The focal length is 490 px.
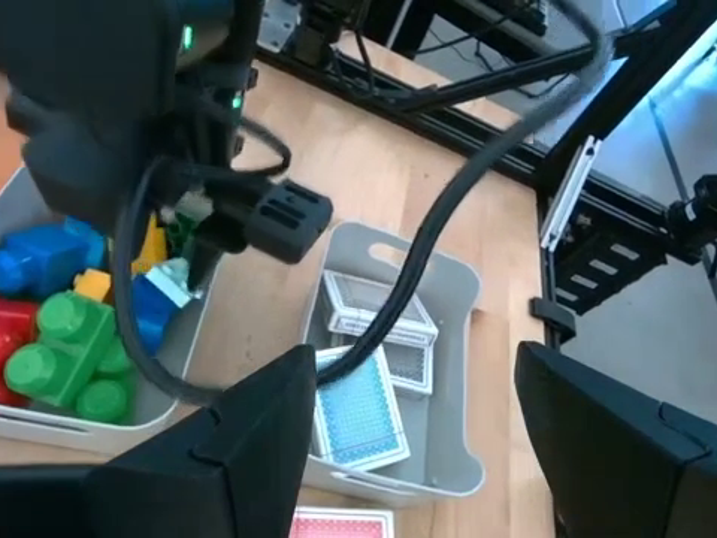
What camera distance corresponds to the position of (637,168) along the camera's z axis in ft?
9.355

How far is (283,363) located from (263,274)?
1.145 ft

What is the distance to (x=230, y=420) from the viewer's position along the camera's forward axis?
0.070 metres

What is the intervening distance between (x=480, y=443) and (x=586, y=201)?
425 millimetres

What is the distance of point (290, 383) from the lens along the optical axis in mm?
84

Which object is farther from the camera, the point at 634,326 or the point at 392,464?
the point at 634,326

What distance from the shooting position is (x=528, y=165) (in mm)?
685

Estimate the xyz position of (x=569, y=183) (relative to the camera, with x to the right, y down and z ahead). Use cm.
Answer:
(27.1, -11.0, 61.2)

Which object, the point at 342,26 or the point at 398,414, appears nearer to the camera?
the point at 398,414

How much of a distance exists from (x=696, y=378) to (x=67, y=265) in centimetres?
230.4

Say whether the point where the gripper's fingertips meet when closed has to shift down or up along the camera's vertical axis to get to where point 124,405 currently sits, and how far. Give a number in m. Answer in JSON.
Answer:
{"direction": "down", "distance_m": 0.064}

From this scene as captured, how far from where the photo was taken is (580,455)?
7.8cm

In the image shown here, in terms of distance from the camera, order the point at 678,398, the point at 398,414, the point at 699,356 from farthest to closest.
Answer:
the point at 699,356, the point at 678,398, the point at 398,414

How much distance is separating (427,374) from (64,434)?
0.261 meters

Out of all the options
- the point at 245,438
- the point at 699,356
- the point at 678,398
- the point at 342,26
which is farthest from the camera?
the point at 699,356

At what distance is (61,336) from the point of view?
0.274 metres

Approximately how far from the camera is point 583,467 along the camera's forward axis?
0.252ft

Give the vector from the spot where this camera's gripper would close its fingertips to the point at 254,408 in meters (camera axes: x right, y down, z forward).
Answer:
(-0.028, 0.001, -0.035)

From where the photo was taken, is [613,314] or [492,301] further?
[613,314]

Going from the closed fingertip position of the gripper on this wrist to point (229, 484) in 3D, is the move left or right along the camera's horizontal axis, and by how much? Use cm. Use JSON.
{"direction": "left", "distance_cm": 2.9}

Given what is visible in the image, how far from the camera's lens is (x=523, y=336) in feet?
1.659

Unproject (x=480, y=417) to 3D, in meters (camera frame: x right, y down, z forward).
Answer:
(0.109, 0.133, 0.429)

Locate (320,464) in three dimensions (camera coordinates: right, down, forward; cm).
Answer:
(-2.2, 11.5, 28.4)

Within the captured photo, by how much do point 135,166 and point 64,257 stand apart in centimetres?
16.1

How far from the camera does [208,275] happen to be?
1.025 ft

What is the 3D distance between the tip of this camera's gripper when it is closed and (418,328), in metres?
0.286

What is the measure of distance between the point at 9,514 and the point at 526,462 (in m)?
0.447
